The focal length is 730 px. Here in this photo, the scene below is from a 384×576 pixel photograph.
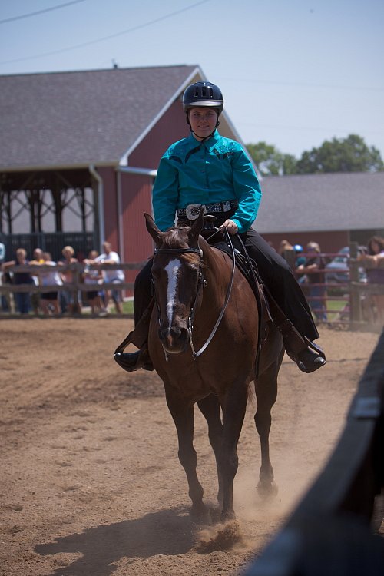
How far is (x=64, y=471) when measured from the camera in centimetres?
652

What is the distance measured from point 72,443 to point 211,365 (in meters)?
3.02

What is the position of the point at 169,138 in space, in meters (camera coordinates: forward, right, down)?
(28.72, -0.89, -5.84)

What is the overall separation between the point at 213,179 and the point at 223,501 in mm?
2345

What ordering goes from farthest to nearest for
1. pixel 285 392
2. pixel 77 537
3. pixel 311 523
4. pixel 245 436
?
pixel 285 392
pixel 245 436
pixel 77 537
pixel 311 523

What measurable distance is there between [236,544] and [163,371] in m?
1.24

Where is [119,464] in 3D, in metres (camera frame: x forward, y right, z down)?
(6.74, -0.67, 1.62)

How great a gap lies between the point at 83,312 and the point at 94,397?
37.1ft

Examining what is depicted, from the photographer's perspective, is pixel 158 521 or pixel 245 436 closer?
pixel 158 521

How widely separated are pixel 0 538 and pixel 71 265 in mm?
15233

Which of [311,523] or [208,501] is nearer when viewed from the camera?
[311,523]

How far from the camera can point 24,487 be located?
6070 millimetres

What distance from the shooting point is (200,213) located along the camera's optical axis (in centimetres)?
473

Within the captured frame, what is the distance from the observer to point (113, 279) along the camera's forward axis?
20.3 metres

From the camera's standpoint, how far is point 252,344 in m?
5.22

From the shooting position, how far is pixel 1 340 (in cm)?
1472

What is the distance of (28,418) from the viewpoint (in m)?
8.54

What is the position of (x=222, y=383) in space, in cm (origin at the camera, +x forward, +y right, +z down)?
(503, 21, 65)

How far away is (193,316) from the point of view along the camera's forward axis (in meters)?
4.68

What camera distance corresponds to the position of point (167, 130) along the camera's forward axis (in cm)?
2847

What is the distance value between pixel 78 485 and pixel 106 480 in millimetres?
257

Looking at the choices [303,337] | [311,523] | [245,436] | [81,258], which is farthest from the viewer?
[81,258]

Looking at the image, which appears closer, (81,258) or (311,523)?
(311,523)
